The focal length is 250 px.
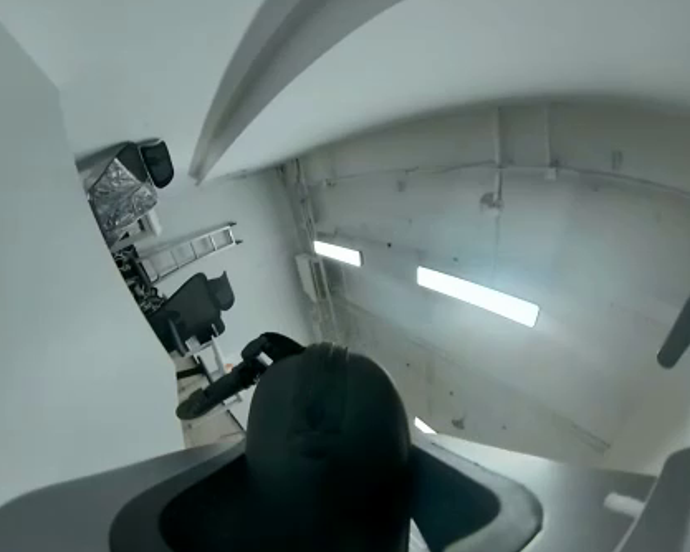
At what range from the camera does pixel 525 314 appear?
5.418 feet

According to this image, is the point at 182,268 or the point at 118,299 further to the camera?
the point at 182,268

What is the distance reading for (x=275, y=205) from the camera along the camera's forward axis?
4.479 meters

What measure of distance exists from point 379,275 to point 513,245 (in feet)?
6.482

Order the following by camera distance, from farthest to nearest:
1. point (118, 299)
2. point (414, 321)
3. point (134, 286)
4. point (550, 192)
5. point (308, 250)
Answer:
1. point (308, 250)
2. point (414, 321)
3. point (134, 286)
4. point (550, 192)
5. point (118, 299)

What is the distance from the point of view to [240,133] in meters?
1.319

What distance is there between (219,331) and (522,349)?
15.166 ft

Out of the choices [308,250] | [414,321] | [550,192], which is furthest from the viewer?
[308,250]

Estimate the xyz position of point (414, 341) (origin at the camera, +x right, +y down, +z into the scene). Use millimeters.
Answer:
(1053, 963, 3592)

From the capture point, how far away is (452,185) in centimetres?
222.9

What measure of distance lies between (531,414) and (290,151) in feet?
13.454

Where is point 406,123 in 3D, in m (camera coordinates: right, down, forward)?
(0.559, -1.416, 2.159)

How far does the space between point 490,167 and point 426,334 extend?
2.284 meters

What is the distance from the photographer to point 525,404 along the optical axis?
7.423 ft

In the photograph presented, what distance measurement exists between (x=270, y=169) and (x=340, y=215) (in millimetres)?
1654

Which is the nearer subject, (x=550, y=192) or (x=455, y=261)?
(x=550, y=192)

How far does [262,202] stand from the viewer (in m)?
4.318

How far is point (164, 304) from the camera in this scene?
4.198ft

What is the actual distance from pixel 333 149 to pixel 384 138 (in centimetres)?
93.0

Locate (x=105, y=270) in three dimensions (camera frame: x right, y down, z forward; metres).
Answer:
(-0.667, -0.044, 0.538)

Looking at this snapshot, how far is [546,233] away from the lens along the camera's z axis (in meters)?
1.699

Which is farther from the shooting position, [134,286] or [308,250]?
[308,250]

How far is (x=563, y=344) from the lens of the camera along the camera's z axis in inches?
70.73
